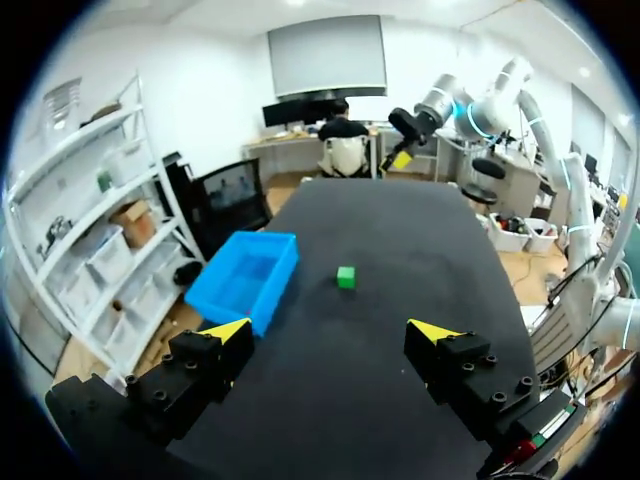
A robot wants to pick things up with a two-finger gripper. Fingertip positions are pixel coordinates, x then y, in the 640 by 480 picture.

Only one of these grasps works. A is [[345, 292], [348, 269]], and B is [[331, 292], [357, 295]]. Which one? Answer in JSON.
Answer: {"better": "A", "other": "misses"}

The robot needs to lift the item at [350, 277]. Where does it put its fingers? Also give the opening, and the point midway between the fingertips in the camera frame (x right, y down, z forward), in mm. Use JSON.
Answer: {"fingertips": [[334, 279], [359, 281]], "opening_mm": 52, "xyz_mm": [36, 73, 429]}

